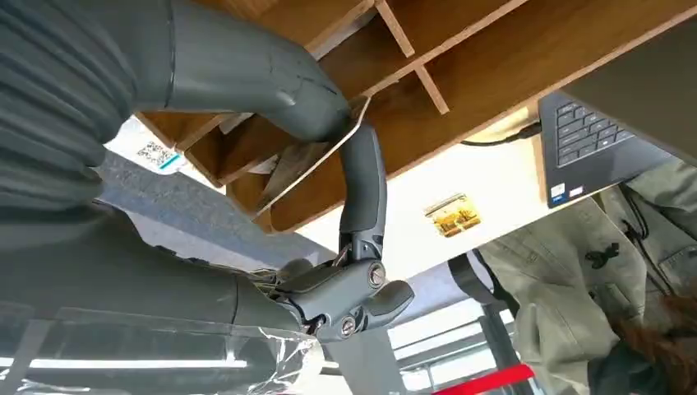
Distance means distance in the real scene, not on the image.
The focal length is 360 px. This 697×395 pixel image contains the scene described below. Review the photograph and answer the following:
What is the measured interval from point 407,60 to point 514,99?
4.4cm

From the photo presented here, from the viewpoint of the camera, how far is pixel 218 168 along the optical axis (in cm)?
16.3

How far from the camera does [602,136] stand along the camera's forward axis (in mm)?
379

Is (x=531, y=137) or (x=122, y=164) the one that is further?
(x=122, y=164)

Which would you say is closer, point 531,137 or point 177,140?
point 177,140

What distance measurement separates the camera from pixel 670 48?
0.173 metres

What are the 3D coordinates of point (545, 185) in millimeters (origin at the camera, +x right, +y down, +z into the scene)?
(244, -18, 441)

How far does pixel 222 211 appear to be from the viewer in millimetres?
1610

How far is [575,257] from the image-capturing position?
663 mm

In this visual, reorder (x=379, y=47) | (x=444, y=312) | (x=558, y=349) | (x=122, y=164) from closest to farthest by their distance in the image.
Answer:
1. (x=379, y=47)
2. (x=558, y=349)
3. (x=122, y=164)
4. (x=444, y=312)

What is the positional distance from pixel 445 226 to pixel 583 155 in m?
0.186

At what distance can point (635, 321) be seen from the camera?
1.914 feet

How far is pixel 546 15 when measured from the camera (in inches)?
5.43

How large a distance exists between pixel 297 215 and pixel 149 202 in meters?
1.533

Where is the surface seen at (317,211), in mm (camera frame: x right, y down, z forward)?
(-15, 5, 168)

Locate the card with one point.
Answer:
[316, 164]

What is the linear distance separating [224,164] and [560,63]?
143 millimetres

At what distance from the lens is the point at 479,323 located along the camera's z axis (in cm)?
355.7
